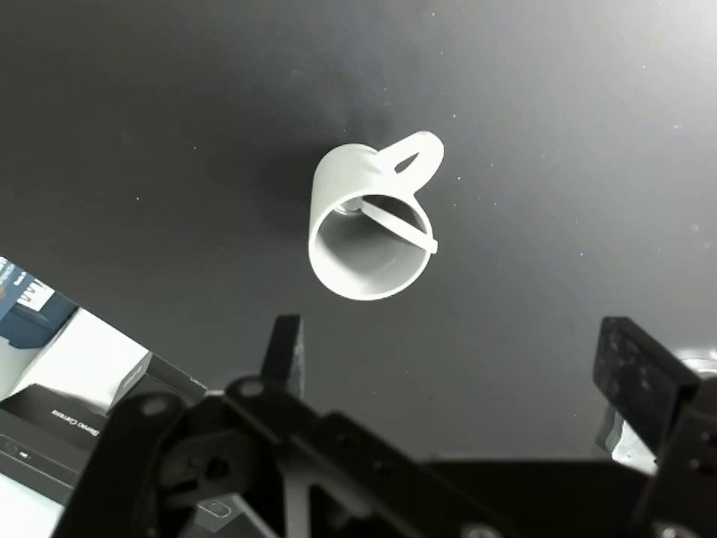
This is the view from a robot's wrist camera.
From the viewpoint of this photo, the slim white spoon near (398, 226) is 39 cm away.
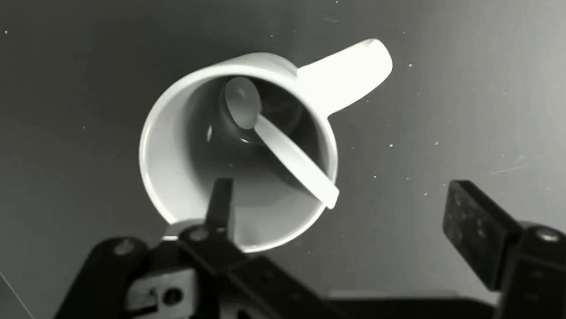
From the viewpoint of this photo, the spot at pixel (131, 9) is 29 cm away.
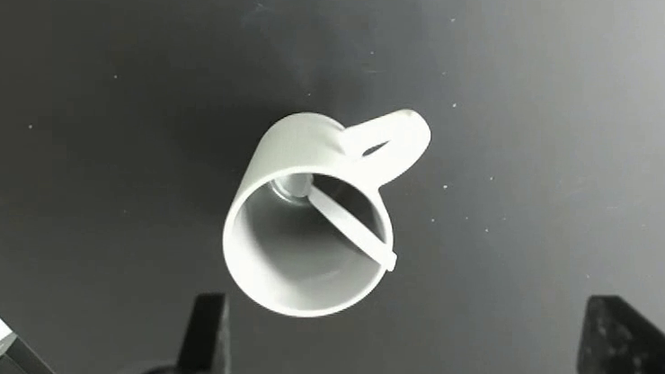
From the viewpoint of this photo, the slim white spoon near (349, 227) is 35 cm away.
